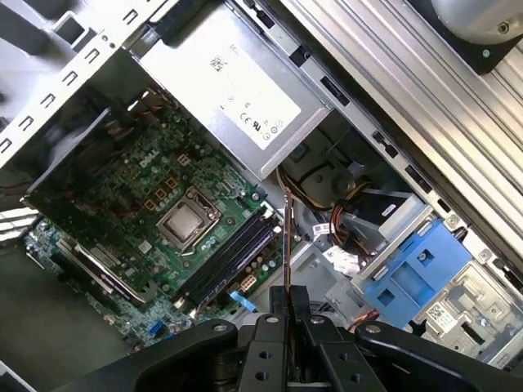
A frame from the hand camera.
Verify: width of the processor socket seen at 193,216 > 0.093 m? no
Along its longest axis, how long is the blue drive bracket seen at 429,259? 0.081 m
From this photo, how wide is the blue drive bracket seen at 429,259? 0.044 m
So how far is the blue drive bracket seen at 429,259 from the processor socket seen at 193,216? 0.254 m
At what distance from the camera does the blue drive bracket seen at 429,259 appear? 0.251 m
